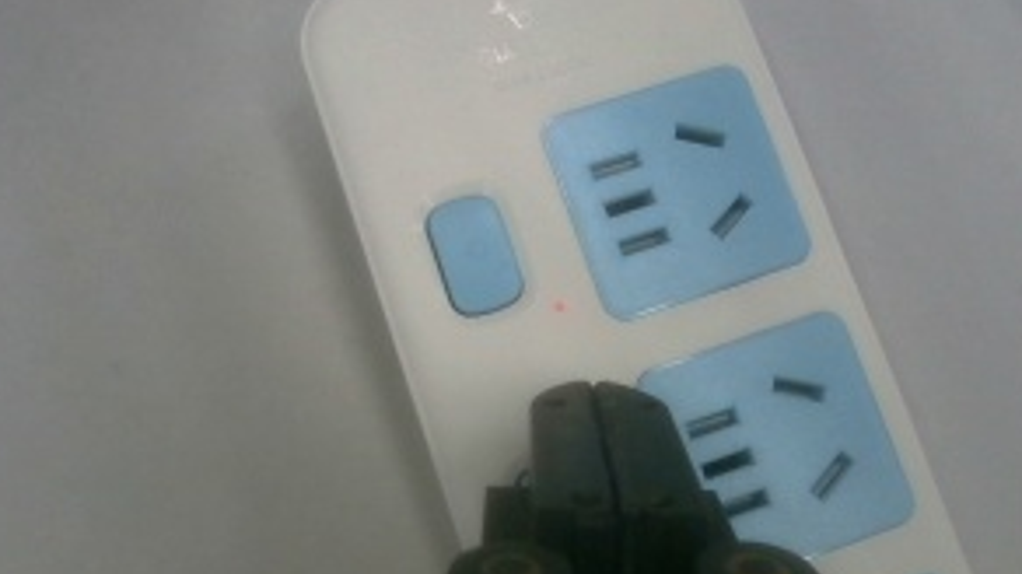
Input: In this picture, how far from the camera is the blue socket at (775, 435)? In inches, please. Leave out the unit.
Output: 4.4
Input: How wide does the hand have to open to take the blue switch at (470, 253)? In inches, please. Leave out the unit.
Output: 0.5
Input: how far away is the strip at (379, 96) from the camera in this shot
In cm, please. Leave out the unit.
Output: 11.7
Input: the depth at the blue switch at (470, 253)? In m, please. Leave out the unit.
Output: 0.115
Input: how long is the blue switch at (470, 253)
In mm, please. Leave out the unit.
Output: 18
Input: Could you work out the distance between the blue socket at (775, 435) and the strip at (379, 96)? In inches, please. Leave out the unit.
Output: 3.1
